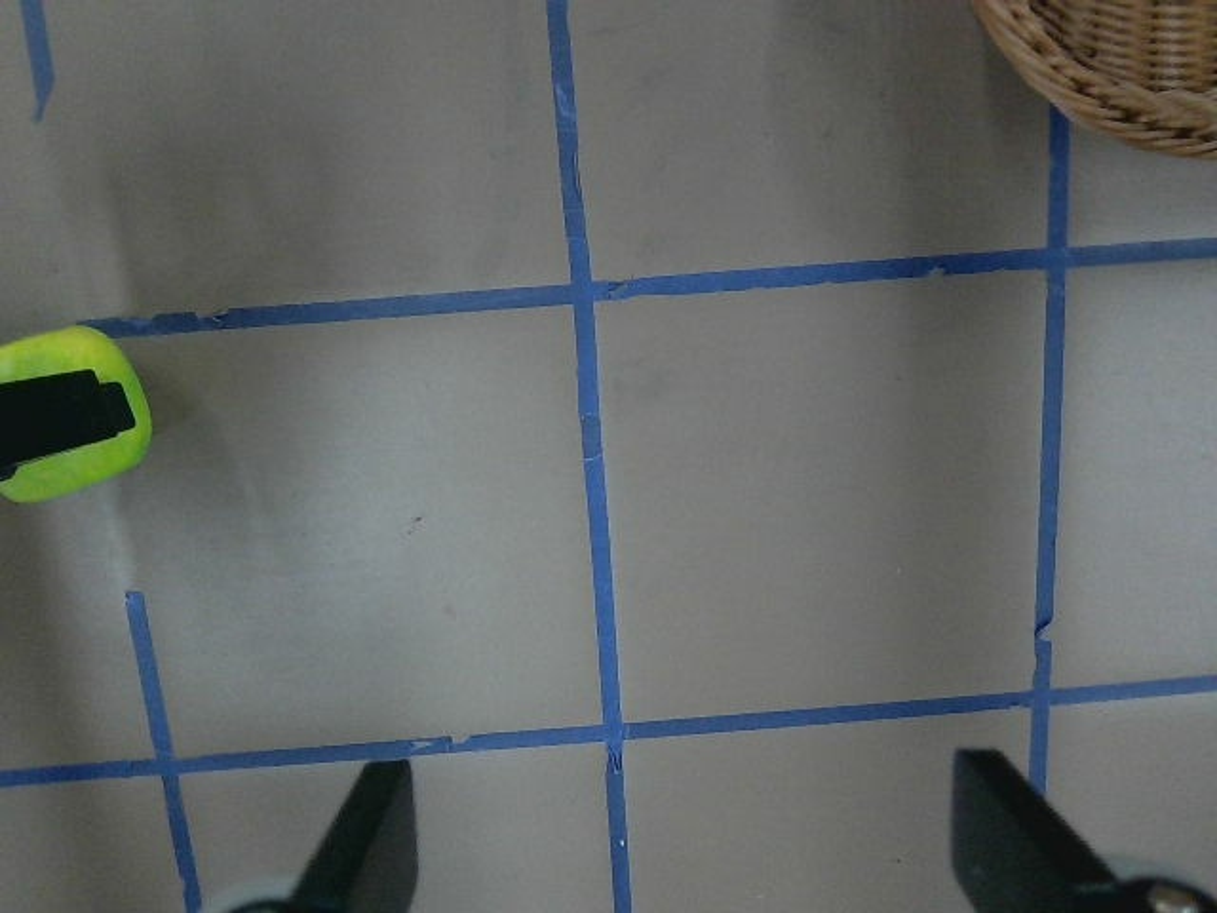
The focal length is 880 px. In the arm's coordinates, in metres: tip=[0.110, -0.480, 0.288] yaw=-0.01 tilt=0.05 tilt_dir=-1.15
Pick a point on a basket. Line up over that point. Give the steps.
Basket: at (1126, 67)
Going straight down, the gripper lands at: (624, 476)
Offset right in the image ≈ 0.240 m
Offset up in the image ≈ 0.194 m
Image right, in the arm's axes = (cos(yaw), sin(yaw)) = (cos(-0.01), sin(-0.01)) = (1.000, -0.010)
Image up, in the arm's axes = (-sin(yaw), cos(yaw)) = (0.010, 1.000)
Move = offset right * image right + offset up * image up = 0.240 * (1.000, -0.010) + 0.194 * (0.010, 1.000) = (0.242, 0.192) m
New position = tip + move = (0.110, -0.480) + (0.242, 0.192) = (0.352, -0.288) m
Length of the move = sqrt(0.242^2 + 0.192^2) = 0.309 m
Lined up already (within 0.02 m)? 0.309 >= 0.02, so no
